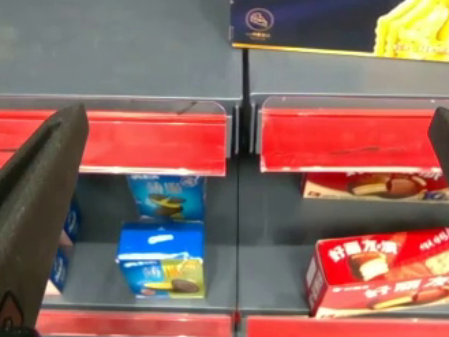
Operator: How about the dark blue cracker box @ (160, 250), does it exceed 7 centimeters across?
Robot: yep
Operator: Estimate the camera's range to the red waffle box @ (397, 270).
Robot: 50.4 centimeters from the camera.
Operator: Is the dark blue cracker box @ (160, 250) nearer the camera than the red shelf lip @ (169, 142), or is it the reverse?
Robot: The red shelf lip, it seems.
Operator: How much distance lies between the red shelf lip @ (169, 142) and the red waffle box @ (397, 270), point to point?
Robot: It's about 36.2 centimeters.
